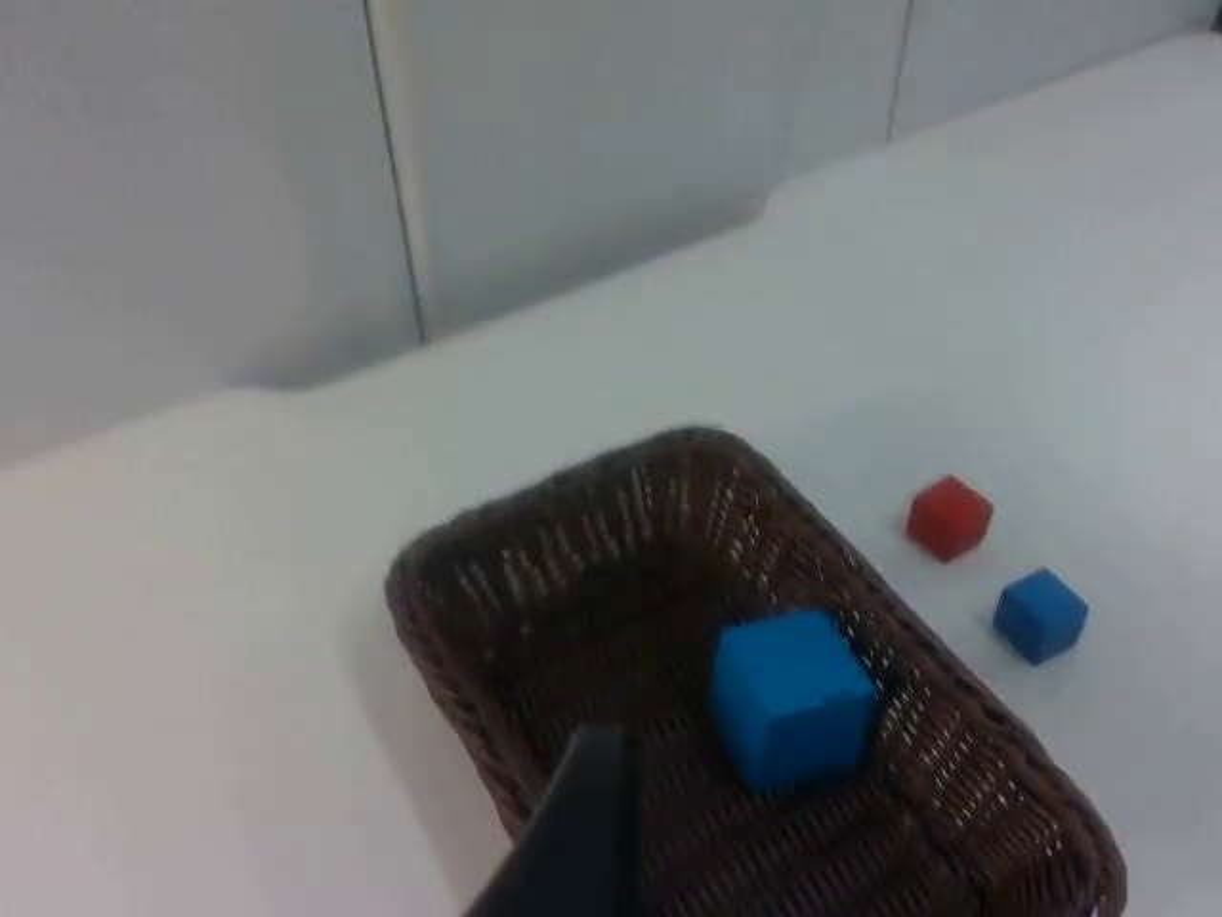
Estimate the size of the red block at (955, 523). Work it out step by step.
Real span ≈ 3.8 cm
Edges: (919, 495), (979, 542)
Span in pixels = √((979 − 919)² + (542 − 495)²) = 76 px
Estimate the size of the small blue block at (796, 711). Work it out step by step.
Real span ≈ 6.9 cm
Edges: (774, 619), (813, 778)
Span in pixels = √((813 − 774)² + (778 − 619)²) = 164 px
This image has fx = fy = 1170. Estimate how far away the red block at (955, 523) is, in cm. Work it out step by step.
Distance from the camera = focal length × real span / span in pixels = 1170 × 3.8 / 76 = 58.5 cm
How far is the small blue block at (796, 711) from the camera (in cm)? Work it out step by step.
Distance from the camera = focal length × real span / span in pixels = 1170 × 6.9 / 164 = 49.2 cm
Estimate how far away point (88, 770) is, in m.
0.52
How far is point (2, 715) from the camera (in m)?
0.55
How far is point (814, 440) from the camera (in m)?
0.67
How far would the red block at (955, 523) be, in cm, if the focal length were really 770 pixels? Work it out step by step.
Distance from the camera = focal length × real span / span in pixels = 770 × 3.8 / 76 = 38.5 cm
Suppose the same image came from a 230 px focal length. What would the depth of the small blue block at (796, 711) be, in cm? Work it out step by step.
Distance from the camera = focal length × real span / span in pixels = 230 × 6.9 / 164 = 9.7 cm
